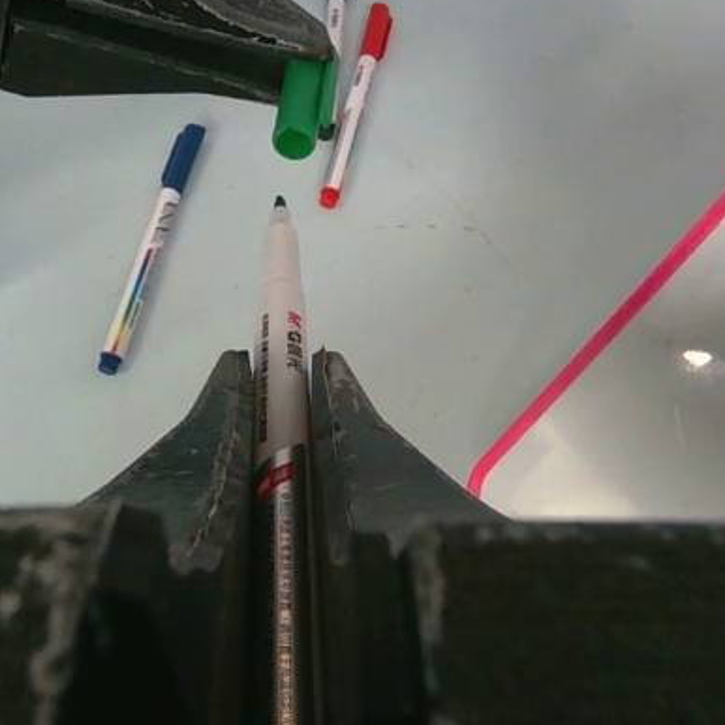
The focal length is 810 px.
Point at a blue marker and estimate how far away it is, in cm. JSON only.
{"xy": [186, 147], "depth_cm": 41.9}
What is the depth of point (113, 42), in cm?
19.9
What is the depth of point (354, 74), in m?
0.448
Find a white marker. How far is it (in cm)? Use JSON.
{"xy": [380, 21], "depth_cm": 46.5}
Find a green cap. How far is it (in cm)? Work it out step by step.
Position in the image: (297, 124)
Edge pixels: (292, 159), (307, 60)
Size in the image = sqrt((307 - 292)^2 + (159 - 60)^2) = 100 px
Physical size ≈ 2.7 cm
Distance = focal length * physical size / size in the image = 810 * 2.7 / 100 = 21.9 cm
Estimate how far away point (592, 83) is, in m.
0.460
